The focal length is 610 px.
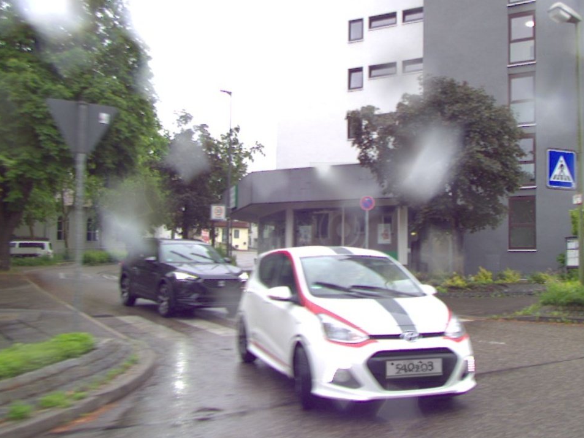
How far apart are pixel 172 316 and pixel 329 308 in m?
7.55

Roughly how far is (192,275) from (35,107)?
1234 cm

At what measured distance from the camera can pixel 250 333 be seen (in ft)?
24.9

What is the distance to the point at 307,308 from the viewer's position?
5.90 m

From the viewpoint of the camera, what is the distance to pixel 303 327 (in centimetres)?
578

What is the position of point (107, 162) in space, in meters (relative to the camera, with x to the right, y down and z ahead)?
(-7.26, -2.15, 24.04)

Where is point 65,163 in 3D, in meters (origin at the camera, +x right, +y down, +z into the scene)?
(-8.85, -2.08, 23.92)

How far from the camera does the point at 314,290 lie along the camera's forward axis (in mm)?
7336

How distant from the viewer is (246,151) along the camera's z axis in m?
45.1

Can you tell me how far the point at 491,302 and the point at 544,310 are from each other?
269cm

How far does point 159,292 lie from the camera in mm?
12975

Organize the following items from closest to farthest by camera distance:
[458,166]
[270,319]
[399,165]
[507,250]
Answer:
[270,319]
[458,166]
[399,165]
[507,250]

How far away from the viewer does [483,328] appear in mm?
10729

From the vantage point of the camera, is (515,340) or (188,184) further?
(188,184)

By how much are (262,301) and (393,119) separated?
12786 millimetres

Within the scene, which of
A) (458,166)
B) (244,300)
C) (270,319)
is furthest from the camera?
(458,166)

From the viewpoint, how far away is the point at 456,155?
60.9 feet

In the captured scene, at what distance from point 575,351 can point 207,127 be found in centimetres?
3143

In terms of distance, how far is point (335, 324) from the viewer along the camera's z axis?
5.49 meters

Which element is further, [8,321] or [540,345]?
[8,321]

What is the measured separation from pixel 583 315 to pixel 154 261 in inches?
348

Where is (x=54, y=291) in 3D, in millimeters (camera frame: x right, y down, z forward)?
(-7417, 2176, 18944)

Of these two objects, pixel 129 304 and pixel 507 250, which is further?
pixel 507 250
